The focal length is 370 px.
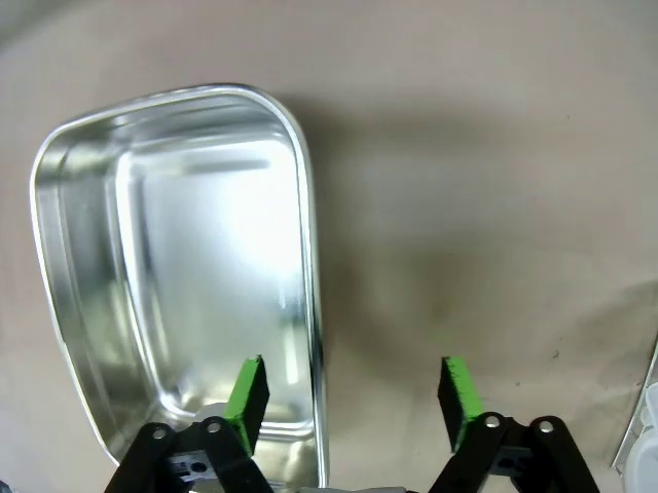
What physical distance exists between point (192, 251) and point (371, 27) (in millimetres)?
139

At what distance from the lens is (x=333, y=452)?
8.03 inches

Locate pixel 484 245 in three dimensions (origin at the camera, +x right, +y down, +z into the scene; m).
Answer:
(0.072, -0.005, 0.163)

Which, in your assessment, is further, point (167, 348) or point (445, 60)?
point (167, 348)

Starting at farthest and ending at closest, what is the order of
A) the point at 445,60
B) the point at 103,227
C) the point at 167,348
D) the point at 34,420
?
the point at 34,420, the point at 167,348, the point at 103,227, the point at 445,60

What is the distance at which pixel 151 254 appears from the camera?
184 mm

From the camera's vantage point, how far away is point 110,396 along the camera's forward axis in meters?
0.157

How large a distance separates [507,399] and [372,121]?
162 millimetres

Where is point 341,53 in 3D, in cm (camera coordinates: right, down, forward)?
(0.5, -9.1, 15.0)

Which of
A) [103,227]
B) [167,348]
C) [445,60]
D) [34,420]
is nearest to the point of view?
[445,60]

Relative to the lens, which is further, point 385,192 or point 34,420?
point 34,420

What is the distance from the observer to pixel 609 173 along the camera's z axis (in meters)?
0.145

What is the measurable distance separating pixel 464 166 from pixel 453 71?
4.4 cm

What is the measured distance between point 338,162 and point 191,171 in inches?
2.83

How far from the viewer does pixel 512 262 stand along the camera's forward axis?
6.40 inches

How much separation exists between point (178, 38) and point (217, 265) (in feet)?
0.395

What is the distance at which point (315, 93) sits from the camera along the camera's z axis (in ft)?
0.512

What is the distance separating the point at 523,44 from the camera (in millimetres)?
137

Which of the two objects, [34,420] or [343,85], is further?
[34,420]

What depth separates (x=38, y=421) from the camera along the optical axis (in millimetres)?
251

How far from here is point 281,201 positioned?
16.9 cm

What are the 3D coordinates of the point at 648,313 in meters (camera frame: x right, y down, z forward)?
(0.185, 0.033, 0.157)

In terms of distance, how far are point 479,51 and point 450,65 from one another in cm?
1.6
